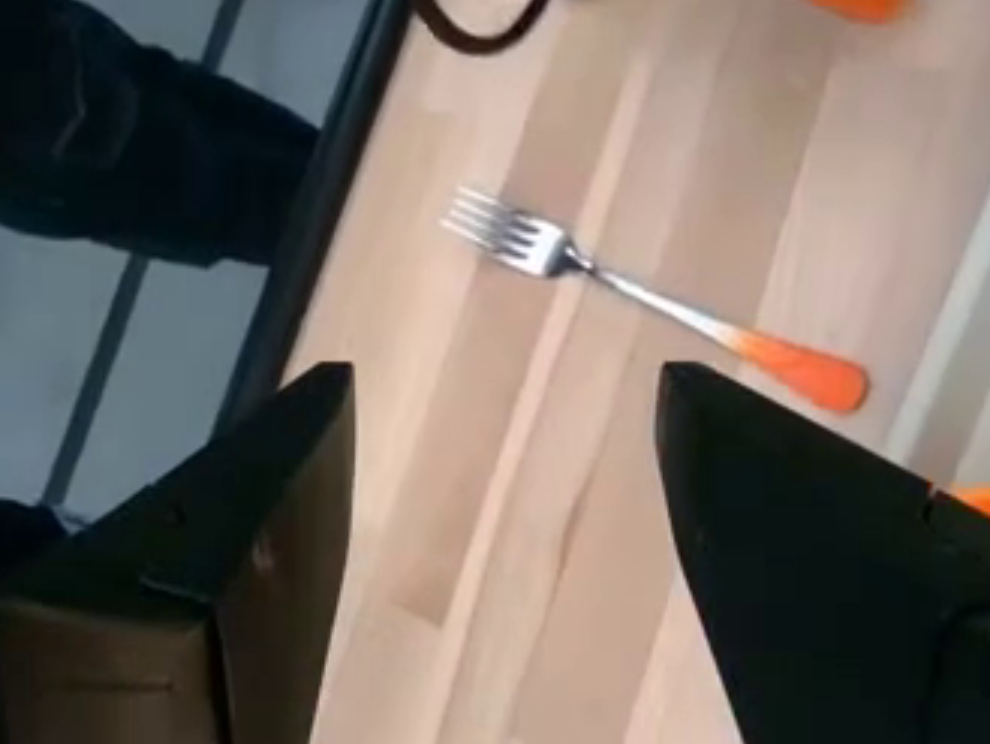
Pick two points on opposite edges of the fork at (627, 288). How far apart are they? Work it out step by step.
True span ~ 22.0 cm
Opposite edges: (448, 207), (865, 395)
Span in pixels = sqrt((865 - 448)**2 + (395 - 207)**2) = 457 px
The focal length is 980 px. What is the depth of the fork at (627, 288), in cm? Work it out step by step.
Depth = focal length * true span / span in pixels = 980 * 22.0 / 457 = 47.2 cm
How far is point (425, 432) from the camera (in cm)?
49.0
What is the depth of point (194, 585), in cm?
6.0
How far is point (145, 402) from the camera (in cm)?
201.0
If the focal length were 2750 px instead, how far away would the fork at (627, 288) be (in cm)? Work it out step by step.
Depth = focal length * true span / span in pixels = 2750 * 22.0 / 457 = 132.4 cm
